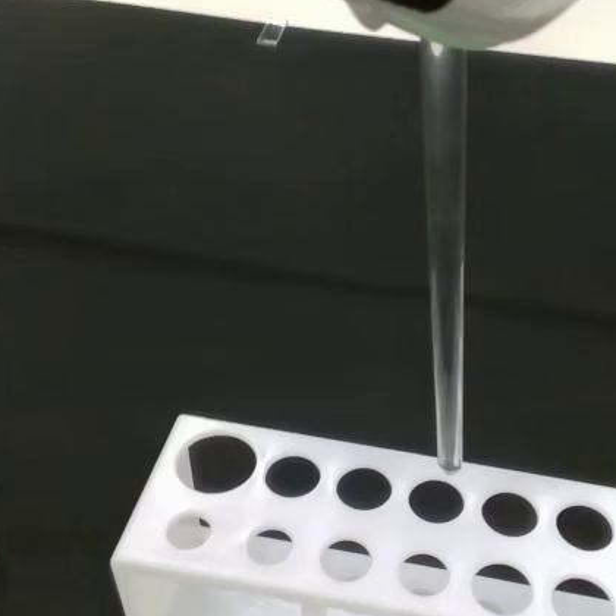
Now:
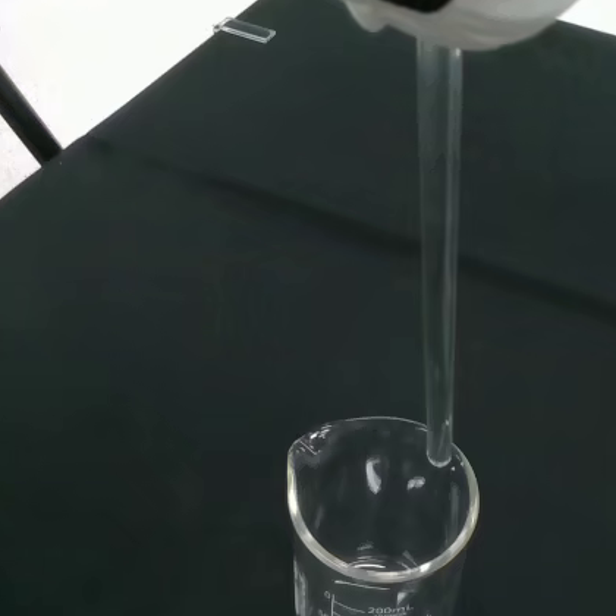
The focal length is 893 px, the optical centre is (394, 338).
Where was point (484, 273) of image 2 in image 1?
[62, 243]
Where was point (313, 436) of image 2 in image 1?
out of view
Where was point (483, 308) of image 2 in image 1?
[57, 274]
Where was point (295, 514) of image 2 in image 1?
out of view
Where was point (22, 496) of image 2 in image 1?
out of view
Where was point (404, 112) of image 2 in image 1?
out of view
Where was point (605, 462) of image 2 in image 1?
[163, 386]
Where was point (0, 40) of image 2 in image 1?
out of view
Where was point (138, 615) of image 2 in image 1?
out of view
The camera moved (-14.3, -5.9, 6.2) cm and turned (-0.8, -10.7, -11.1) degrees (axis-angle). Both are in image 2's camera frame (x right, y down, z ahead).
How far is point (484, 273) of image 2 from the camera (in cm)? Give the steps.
In image 1: (62, 243)
Lens distortion: small
With the camera's turn undone = (62, 243) rotated by (0.8, 10.7, 11.1) degrees = (264, 191)
Shift in x = 264 - 484 = -220 px
Pixels from centre = 264 - 394 = -130 px
Depth = (focal length · move right - pixels from centre · move ahead) / shift = (893 · (-14.3) - (-130) · 6.2) / (-220) = (-12769.9 - (-806)) / (-220) = -11963.9 / (-220) = 54.4 cm
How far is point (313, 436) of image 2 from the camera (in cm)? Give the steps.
In image 1: out of view, so can't triangulate
Depth by eye ≈ 33.2 cm
